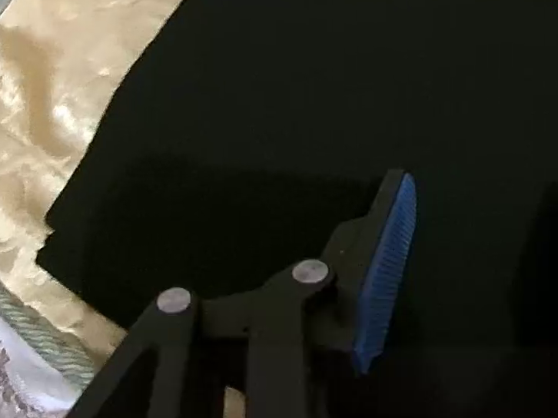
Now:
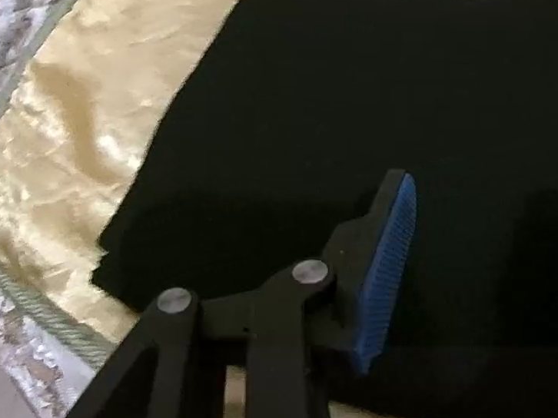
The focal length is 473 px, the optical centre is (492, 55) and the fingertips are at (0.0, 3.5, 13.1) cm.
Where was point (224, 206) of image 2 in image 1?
[173, 187]
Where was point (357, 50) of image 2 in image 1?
[325, 24]
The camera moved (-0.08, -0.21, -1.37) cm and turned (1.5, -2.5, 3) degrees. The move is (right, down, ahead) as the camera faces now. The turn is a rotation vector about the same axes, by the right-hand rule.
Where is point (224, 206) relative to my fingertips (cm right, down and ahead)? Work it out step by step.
In image 1: (173, 187)
Lens distortion: too large to triangulate
Depth: about 13.3 cm
Right of the camera: about -8.9 cm
Down from the camera: about 5.0 cm
From the fingertips = (right, down, depth) - fingertips = (-8.9, 5.0, 13.3) - (0.0, 3.5, 13.1) = (-8.9, 1.5, 0.2) cm
If I closed now, would that point be between the fingertips? no
